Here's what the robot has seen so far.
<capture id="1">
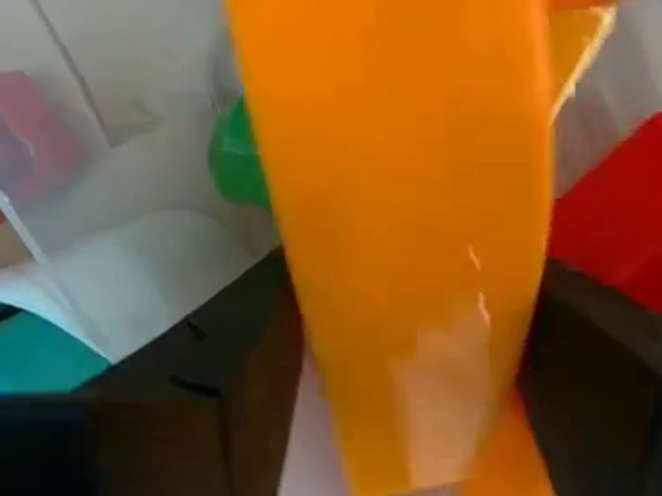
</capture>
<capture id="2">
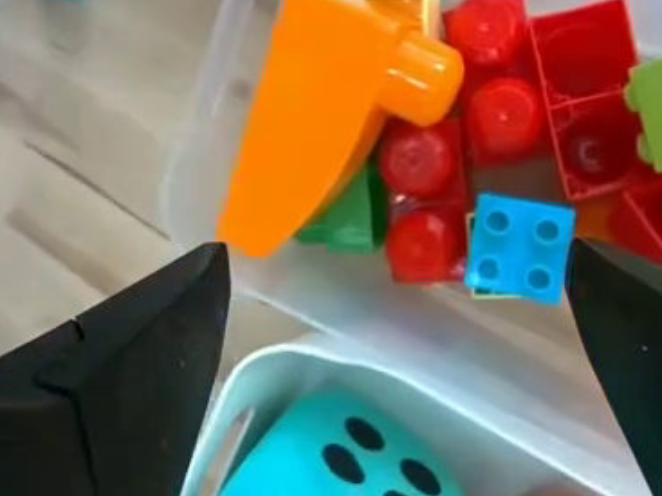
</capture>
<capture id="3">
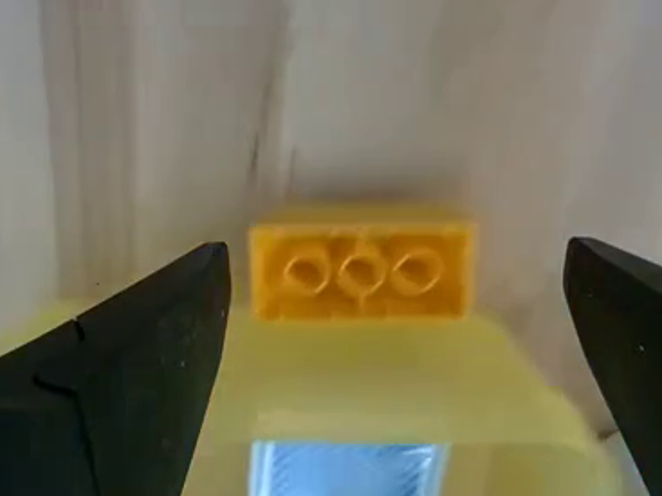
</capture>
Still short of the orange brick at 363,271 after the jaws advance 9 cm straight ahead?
no
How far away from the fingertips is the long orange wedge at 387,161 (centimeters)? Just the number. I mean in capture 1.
4.3
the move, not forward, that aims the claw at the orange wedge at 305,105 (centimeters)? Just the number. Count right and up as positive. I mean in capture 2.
[-2.7, 1.1]
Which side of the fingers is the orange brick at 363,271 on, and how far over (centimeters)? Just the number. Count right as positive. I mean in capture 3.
-0.9
